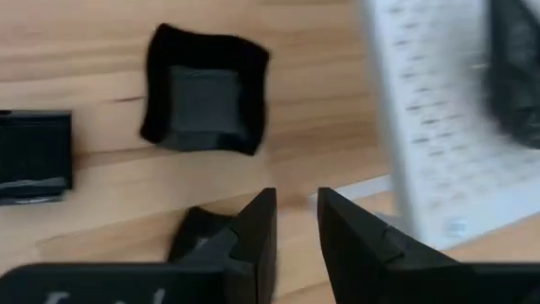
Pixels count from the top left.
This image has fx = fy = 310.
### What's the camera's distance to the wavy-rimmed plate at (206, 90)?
253 mm or so.

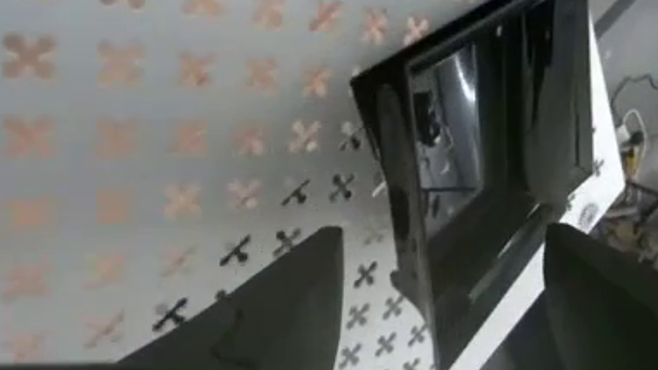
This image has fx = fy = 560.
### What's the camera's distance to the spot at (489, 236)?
123 mm or so.

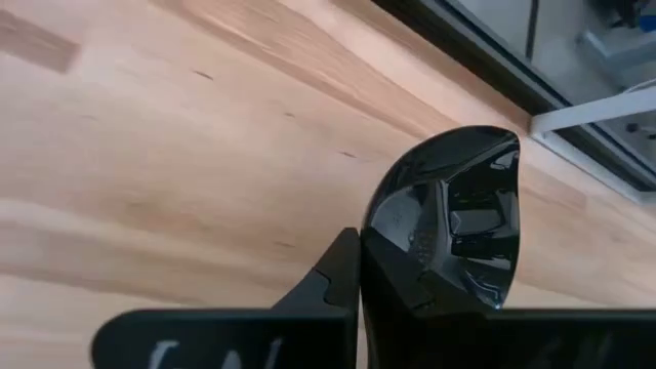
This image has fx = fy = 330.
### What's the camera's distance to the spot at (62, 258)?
110 mm or so.

